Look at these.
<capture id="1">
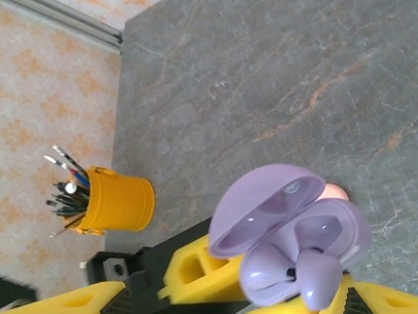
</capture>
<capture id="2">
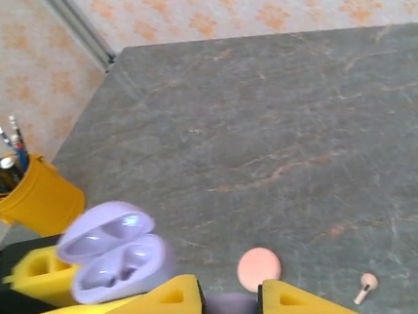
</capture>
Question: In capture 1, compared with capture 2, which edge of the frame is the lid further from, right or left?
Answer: left

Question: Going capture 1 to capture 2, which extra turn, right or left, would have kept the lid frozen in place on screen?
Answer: left

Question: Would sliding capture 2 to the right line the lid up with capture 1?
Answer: yes

